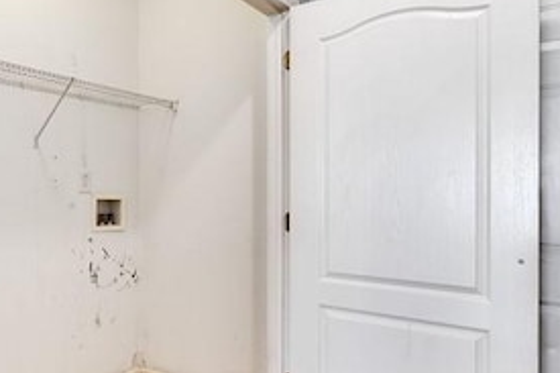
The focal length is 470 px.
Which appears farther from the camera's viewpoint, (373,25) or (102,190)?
(102,190)

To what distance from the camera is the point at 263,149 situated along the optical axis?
237cm

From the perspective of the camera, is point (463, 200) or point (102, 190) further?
point (102, 190)

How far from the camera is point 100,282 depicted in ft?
7.82

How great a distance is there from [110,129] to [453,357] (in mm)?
1919

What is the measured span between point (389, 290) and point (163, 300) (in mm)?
1356

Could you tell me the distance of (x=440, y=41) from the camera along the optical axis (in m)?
1.72

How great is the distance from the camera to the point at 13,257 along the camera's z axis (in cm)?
194

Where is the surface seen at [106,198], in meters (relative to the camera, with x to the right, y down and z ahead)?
(-0.97, 0.07, 2.44)

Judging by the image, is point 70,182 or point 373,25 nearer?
point 373,25

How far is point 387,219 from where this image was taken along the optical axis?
5.90 ft

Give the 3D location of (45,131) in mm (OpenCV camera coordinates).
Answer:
(-1146, -265, 2099)

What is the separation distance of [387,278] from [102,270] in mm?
1474

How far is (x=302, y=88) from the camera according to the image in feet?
6.39

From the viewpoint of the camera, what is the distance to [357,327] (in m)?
1.85

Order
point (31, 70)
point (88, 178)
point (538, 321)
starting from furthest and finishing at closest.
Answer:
1. point (88, 178)
2. point (31, 70)
3. point (538, 321)

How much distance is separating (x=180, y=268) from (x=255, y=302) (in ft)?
1.59

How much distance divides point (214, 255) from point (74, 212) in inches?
30.1

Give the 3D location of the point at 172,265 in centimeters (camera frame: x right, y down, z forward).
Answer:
(-64, 45, 258)

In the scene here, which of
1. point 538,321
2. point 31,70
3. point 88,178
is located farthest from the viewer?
point 88,178

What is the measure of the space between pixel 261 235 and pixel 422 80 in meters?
1.05

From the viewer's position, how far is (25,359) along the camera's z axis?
6.45 feet

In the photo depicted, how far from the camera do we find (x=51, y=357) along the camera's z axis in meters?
2.09
